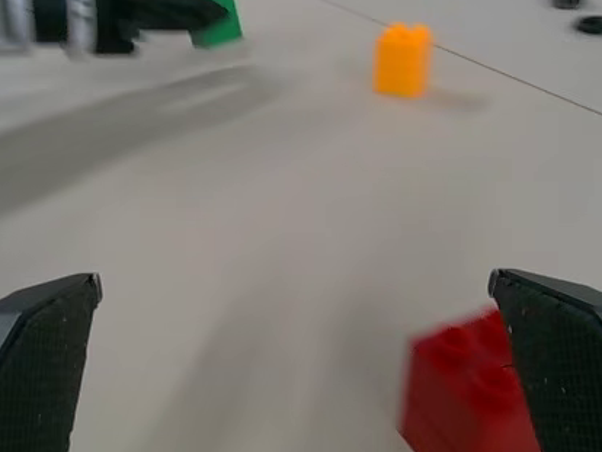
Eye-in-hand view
Operator: How far away does pixel (176,369) sit from the point where this was shot? Round it. Answer in a sentence.
Robot: Pixel (176,369) has a depth from the camera of 8 inches.
Operator: Which one is farther, camera-wise: pixel (185,410) or pixel (234,15)? Answer in a sentence.
Robot: Between pixel (185,410) and pixel (234,15), the object deeper in the scene is pixel (234,15).
Operator: Who is nearer to the camera, pixel (387,34) or pixel (396,423)? Answer in a sentence.
Robot: In the depth comparison of pixel (387,34) and pixel (396,423), the closer one is pixel (396,423).
